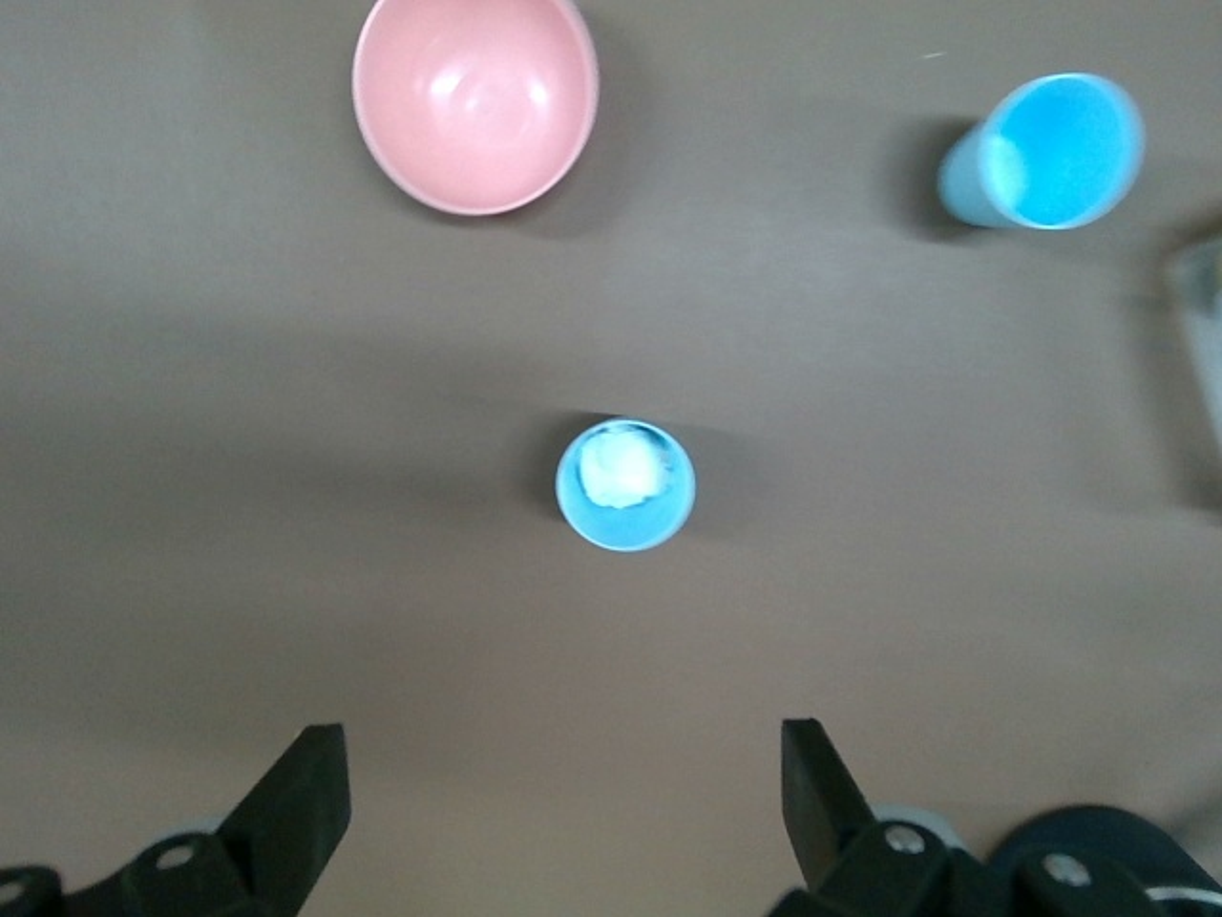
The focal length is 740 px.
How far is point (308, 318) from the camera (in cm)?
48.5
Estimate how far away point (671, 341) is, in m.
0.481
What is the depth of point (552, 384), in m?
0.490
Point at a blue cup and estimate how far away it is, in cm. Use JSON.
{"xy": [1051, 161], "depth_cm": 42.9}
